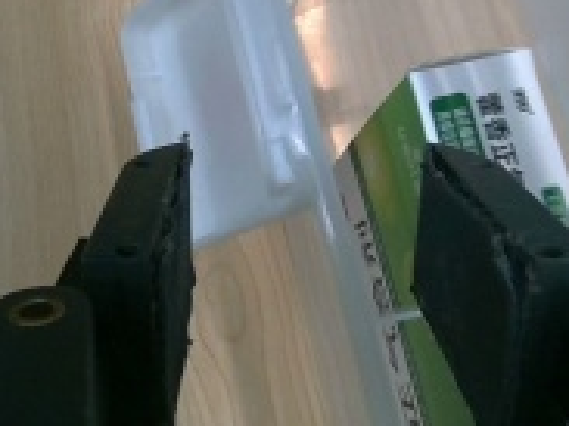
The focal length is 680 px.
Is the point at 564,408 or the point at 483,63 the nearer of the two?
the point at 564,408

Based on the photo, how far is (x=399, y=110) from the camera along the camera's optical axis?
0.157 m

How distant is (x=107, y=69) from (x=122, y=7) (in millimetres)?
25

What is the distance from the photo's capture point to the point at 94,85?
235 millimetres

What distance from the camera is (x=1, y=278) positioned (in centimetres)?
22.1

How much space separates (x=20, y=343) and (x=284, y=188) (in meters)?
0.084

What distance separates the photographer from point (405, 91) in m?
0.152

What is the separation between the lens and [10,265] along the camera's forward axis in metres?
0.222

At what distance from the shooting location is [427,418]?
178 mm

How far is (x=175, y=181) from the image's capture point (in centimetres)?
9.4

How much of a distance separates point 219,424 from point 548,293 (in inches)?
6.60

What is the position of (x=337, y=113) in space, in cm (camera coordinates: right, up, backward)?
(1.9, 3.6, -24.2)

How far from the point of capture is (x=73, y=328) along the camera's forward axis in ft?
0.218

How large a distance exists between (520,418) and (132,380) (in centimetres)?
4.3

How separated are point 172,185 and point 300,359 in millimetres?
146

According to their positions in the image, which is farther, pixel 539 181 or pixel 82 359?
pixel 539 181

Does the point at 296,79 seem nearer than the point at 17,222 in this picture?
Yes

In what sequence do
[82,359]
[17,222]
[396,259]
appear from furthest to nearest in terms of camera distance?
[17,222] > [396,259] > [82,359]

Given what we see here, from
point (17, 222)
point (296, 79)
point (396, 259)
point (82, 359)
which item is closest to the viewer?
point (82, 359)

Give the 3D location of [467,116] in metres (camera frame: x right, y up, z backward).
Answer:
(0.039, 0.021, -0.145)

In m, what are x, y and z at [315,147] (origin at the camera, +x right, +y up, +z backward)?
(0.006, 0.014, -0.140)

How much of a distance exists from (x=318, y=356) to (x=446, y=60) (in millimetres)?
115

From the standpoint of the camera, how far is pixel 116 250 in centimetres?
7.4
